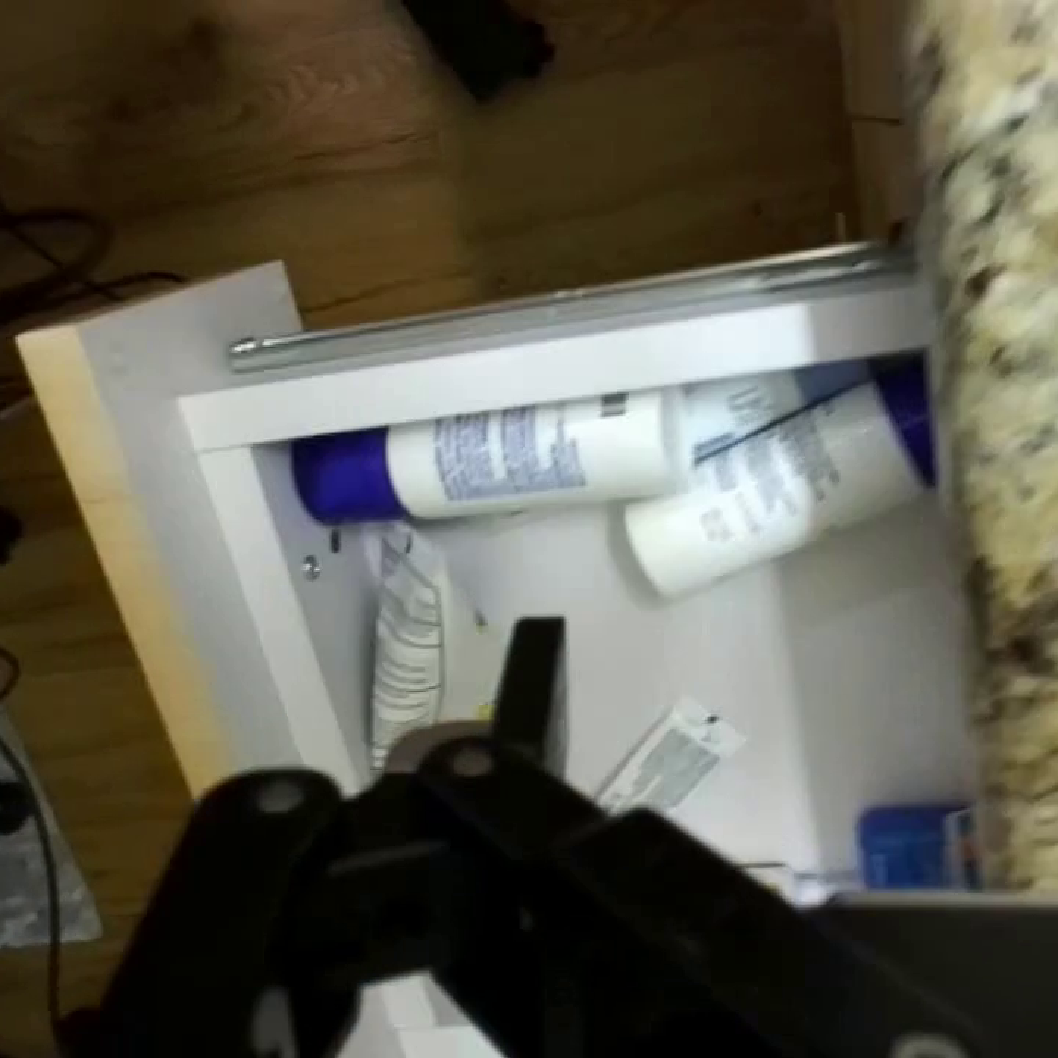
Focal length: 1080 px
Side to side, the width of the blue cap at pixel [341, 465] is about 25 millimeters.
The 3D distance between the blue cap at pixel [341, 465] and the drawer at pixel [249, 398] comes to 31 millimeters.
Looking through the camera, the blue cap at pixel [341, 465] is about 295 millimeters away.
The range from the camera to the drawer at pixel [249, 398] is 275 millimeters.
